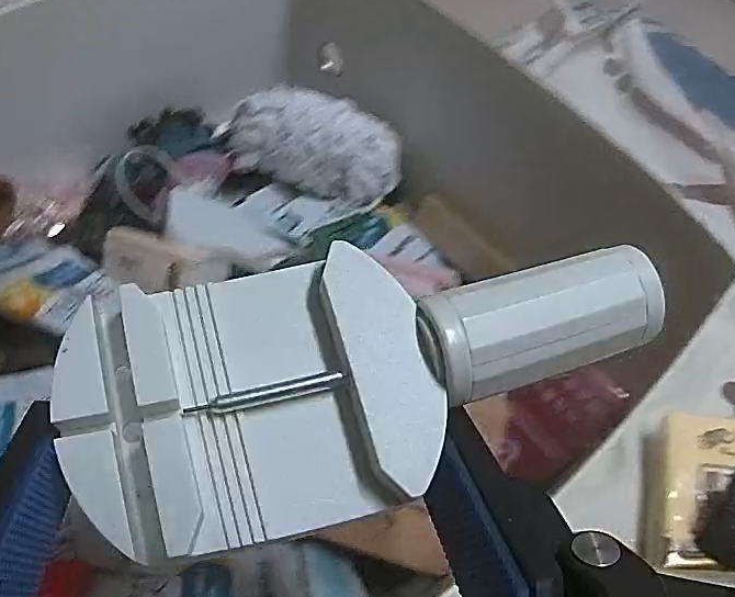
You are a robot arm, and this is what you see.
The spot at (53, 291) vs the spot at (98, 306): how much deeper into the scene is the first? roughly 11.6 cm
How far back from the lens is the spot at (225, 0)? roughly 30.2 cm
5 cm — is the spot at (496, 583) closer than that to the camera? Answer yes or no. no
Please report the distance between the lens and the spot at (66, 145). roughly 29.7 cm
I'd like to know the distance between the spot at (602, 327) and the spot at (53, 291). roughly 18.9 cm
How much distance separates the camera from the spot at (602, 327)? roughly 11.4 cm
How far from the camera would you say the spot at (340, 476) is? roughly 10.5 cm
